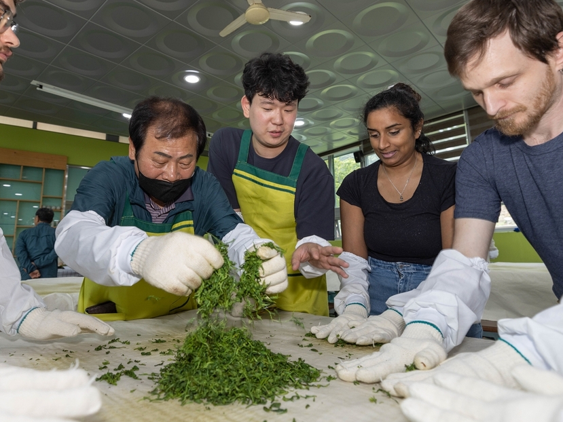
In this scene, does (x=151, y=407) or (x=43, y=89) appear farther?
(x=43, y=89)

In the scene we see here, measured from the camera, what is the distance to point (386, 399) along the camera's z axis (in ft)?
3.26

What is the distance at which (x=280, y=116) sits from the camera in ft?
7.14

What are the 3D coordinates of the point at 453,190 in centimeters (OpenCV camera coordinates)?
(90, -11, 210)

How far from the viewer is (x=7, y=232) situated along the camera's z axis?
310 inches

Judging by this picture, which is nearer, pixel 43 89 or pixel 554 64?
pixel 554 64

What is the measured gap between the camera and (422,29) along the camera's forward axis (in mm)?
5043

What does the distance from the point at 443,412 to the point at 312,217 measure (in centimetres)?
163

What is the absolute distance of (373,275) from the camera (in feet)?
7.54

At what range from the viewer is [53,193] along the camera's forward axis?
849 cm

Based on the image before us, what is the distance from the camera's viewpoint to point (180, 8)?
174 inches

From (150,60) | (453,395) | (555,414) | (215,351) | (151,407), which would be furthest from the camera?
(150,60)

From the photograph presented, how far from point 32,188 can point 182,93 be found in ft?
14.1

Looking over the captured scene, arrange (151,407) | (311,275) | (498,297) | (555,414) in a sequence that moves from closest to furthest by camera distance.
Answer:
(555,414) → (151,407) → (311,275) → (498,297)

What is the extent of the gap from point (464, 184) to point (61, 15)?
5.04 meters

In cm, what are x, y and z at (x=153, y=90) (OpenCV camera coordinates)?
(-229, -215, 661)

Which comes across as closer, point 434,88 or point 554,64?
point 554,64

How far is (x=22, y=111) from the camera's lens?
754cm

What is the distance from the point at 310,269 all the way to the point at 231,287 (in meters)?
0.81

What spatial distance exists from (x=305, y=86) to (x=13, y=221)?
8270 millimetres

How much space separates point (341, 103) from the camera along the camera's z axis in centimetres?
734

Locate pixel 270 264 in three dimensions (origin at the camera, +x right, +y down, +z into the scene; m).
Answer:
(-0.05, 0.20, 1.47)

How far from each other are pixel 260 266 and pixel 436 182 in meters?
1.22
